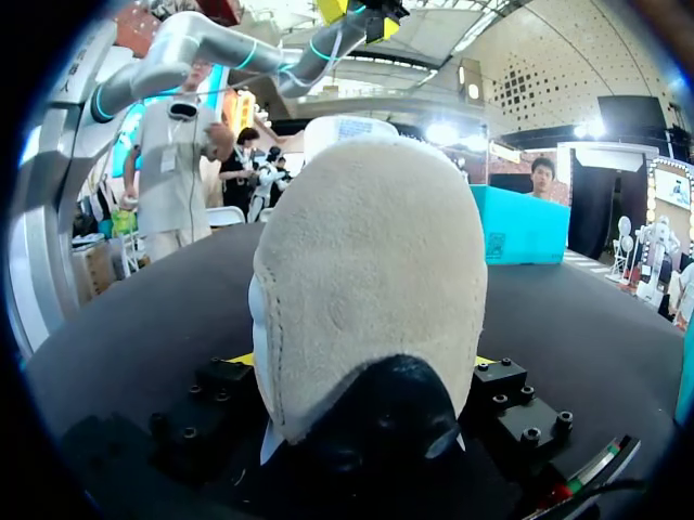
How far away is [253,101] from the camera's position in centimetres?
389.6

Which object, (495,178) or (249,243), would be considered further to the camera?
(495,178)

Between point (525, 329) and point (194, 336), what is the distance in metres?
0.31

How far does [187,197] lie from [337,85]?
22.432 ft

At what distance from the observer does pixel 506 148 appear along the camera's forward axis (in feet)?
15.56

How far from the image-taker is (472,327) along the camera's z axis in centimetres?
5.8

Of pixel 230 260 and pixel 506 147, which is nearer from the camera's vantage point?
pixel 230 260

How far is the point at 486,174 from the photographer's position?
501.0cm

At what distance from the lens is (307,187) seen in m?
0.05

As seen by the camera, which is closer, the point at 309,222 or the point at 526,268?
the point at 309,222

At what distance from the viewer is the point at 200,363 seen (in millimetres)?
125

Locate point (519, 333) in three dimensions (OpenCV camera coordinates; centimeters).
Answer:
(14.9, 6.3, 17.1)

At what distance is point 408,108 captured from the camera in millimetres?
5218

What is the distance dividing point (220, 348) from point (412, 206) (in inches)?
6.83

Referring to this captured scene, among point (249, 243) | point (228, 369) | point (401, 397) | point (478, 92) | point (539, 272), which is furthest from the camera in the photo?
point (478, 92)

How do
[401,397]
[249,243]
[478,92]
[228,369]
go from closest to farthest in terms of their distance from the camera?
[401,397]
[228,369]
[249,243]
[478,92]

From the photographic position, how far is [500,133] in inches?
187.85

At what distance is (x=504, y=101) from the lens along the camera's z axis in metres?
4.33

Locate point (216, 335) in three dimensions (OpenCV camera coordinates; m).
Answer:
(-0.125, 0.059, 0.161)

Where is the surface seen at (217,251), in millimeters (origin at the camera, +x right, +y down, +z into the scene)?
(-309, -31, 417)

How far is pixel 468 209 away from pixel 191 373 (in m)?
0.18

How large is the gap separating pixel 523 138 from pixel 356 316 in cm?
743.3

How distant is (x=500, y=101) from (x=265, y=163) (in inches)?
256.42
